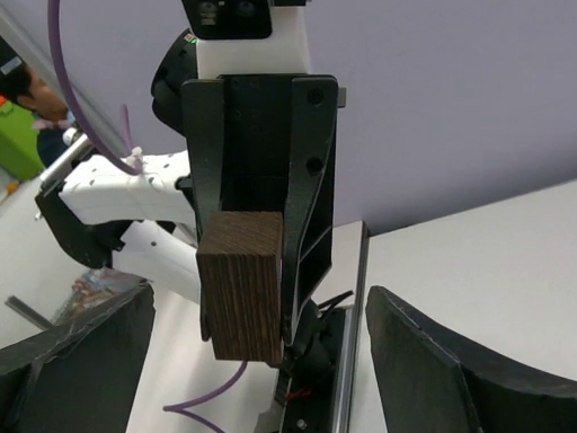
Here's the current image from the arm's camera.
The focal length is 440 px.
20 mm: is the dark brown block wider than that? Yes or no?

yes

How long would the dark brown block be if I held it up to a ruler? I need it in millimetres. Roughly is fine. Leave out the unit.

63

